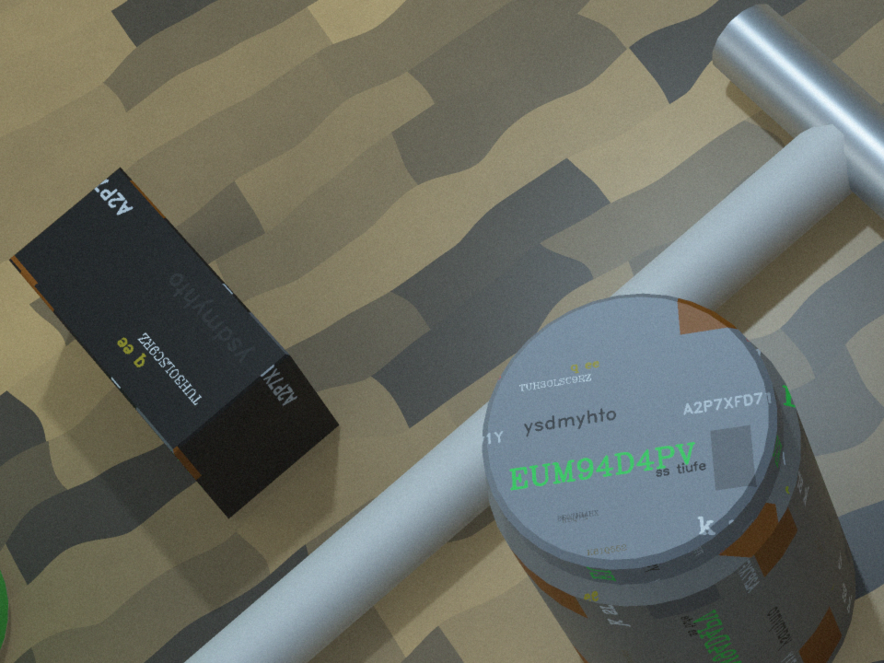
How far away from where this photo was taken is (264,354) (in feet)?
3.10

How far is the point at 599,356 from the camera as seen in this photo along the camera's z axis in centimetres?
82.6

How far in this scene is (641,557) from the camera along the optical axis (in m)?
0.80

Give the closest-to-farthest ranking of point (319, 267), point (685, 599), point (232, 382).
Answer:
point (685, 599) < point (232, 382) < point (319, 267)

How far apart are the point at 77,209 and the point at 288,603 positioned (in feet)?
0.49

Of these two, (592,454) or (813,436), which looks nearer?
(592,454)

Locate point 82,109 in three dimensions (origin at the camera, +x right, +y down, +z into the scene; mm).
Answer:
(-126, -78, 1071)

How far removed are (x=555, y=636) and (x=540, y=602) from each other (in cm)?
1.3

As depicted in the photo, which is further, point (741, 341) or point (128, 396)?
point (128, 396)

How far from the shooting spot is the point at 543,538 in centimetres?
80.7

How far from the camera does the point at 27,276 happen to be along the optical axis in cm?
97.9

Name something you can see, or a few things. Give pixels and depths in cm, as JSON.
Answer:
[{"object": "jar", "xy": [666, 491], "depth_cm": 80.4}]

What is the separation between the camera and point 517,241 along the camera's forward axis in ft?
3.29

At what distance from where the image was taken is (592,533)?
0.80 metres

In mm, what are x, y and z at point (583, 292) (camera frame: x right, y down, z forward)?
(46, -13, 987)

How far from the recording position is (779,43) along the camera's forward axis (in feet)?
3.21

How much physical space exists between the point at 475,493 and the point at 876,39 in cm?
20.5

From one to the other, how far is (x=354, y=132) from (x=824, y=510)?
0.26 metres
